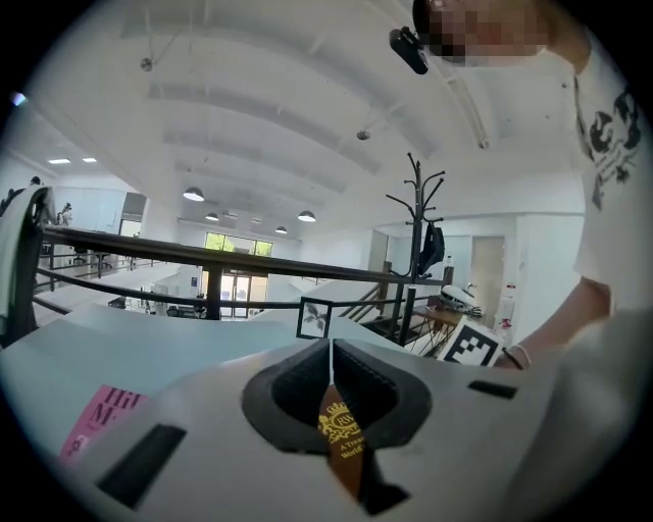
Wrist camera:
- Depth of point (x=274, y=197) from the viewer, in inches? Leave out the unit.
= 211.3
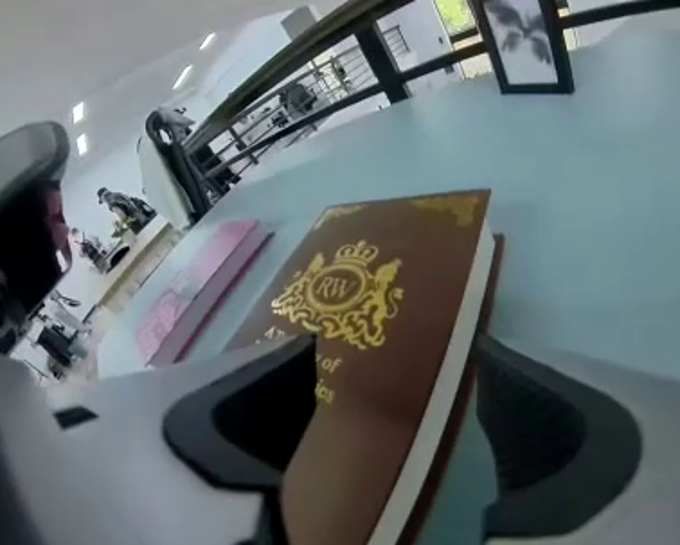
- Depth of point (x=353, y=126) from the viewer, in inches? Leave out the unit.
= 22.8
